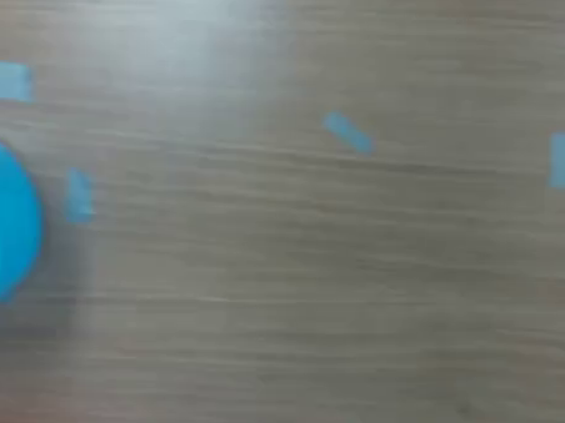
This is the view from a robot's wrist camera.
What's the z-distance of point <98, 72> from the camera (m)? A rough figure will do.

About 0.34 m.

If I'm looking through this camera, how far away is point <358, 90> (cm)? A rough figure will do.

Maybe 34 cm.

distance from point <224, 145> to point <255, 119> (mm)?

18 mm

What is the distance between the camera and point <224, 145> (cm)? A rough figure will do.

The depth is 34 cm.

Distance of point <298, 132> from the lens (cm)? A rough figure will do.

About 34 cm.

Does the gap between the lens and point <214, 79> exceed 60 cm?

no

